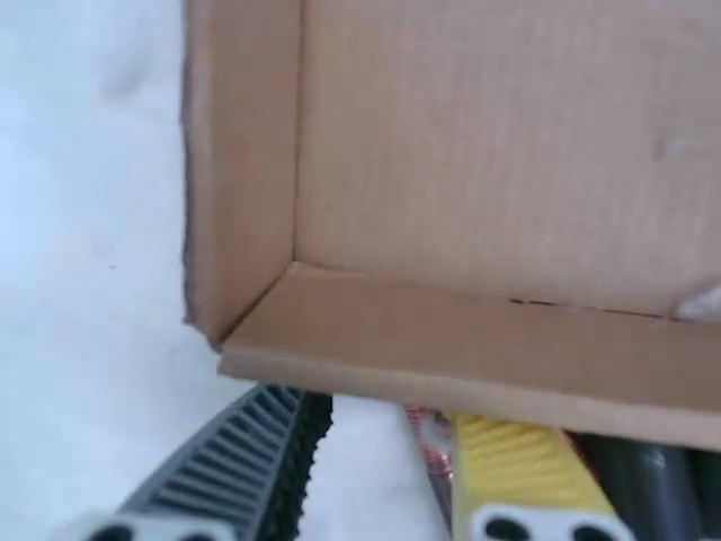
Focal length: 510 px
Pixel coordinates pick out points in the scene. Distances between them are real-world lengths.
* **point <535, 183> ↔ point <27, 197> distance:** 12.4 centimetres
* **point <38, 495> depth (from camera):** 14.8 centimetres
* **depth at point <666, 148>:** 11.5 centimetres
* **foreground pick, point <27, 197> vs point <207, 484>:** point <207, 484>
